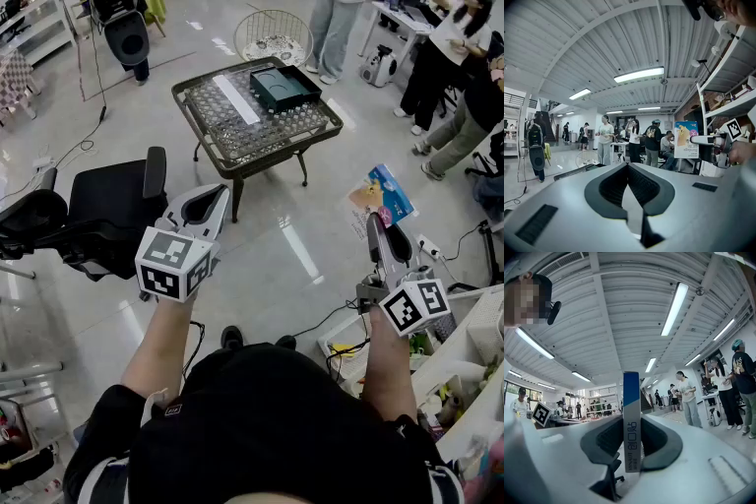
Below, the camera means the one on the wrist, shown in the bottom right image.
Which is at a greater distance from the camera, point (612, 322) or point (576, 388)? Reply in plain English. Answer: It's point (576, 388).
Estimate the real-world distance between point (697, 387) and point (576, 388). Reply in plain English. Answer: Looks like 752 centimeters.
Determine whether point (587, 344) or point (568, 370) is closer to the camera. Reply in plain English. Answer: Point (587, 344) is nearer the lens.
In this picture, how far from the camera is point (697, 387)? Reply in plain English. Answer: Somewhere near 357 centimeters.
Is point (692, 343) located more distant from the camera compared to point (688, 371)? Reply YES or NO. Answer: NO
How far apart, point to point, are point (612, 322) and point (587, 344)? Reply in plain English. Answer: Roughly 94 centimeters in a straight line.
